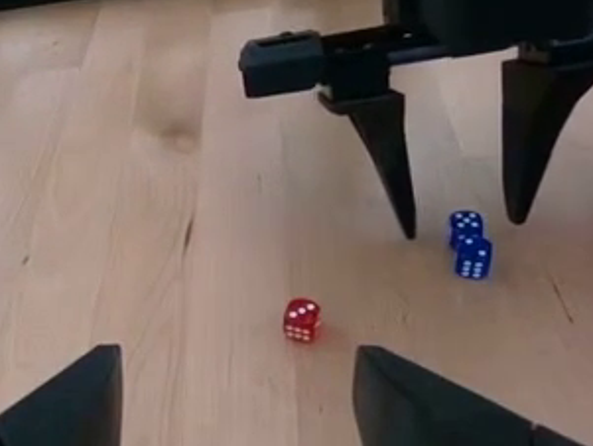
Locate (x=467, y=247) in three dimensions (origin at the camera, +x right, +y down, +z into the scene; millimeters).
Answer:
(74, 11, 299)

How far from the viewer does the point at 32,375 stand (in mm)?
272

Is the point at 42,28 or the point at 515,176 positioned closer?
the point at 515,176

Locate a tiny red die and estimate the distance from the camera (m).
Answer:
(302, 320), 0.277 m

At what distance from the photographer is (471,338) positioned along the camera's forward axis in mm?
280

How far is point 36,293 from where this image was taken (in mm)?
308

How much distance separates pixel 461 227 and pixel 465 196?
0.128 feet

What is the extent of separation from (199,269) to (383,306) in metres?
0.09

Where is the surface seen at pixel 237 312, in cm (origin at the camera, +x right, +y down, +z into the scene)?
(-2.8, 4.1, 29.4)

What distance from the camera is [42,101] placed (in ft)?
1.42

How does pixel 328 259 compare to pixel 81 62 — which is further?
pixel 81 62

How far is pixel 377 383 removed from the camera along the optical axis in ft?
0.32

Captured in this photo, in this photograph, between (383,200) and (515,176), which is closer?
(515,176)

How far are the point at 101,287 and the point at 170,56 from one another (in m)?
0.21

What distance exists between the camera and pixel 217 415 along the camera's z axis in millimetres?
257

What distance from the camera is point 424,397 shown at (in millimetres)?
86

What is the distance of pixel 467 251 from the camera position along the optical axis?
0.30 metres
